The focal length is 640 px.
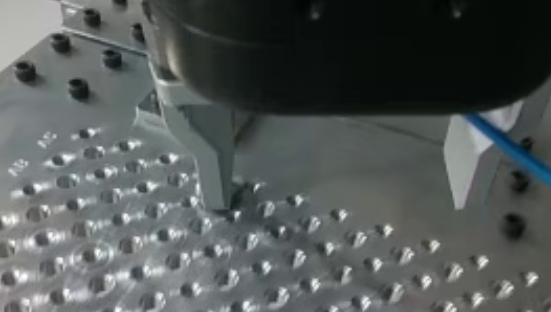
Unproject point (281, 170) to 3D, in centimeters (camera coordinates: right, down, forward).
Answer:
(0.3, 0.7, 28.8)

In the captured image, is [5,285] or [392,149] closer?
[5,285]

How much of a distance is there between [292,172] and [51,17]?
1523 millimetres

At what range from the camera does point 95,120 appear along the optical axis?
30.1 cm

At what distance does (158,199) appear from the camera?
267 millimetres

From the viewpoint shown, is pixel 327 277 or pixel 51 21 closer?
pixel 327 277

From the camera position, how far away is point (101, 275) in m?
0.237

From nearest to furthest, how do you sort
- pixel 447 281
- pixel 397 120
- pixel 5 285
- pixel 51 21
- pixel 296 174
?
pixel 5 285 → pixel 447 281 → pixel 296 174 → pixel 397 120 → pixel 51 21

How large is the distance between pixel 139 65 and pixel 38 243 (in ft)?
0.406

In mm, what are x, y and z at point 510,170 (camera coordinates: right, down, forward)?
(113, 7, 304)

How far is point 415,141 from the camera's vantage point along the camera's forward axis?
0.313m

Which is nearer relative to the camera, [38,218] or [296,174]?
[38,218]

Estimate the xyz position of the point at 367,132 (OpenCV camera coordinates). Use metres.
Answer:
(0.046, -0.011, 0.314)

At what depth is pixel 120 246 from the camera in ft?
0.814

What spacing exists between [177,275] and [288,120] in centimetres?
10.7

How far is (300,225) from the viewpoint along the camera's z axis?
0.266 metres

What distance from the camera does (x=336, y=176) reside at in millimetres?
289

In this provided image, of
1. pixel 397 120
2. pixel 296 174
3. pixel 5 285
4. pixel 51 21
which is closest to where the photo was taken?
pixel 5 285

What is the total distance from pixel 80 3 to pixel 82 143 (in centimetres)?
15.0

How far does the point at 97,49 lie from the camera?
34.4cm

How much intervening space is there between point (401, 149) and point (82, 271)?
15.6 cm

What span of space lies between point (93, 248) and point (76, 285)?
0.018 m

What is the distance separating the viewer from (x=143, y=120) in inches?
11.89
